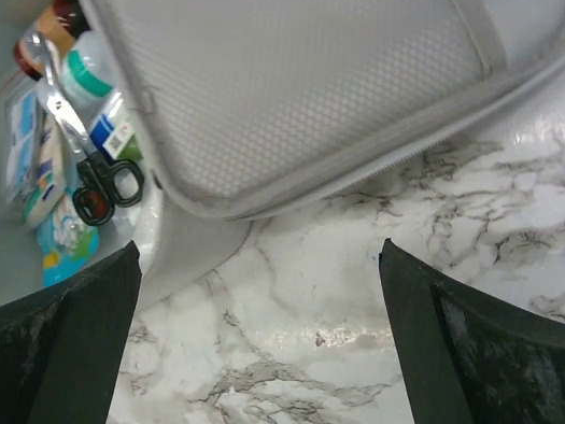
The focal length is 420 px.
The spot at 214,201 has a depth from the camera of 0.192 m.
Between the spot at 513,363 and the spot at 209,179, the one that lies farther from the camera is the spot at 209,179.
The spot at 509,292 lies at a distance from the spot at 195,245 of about 0.170 m.
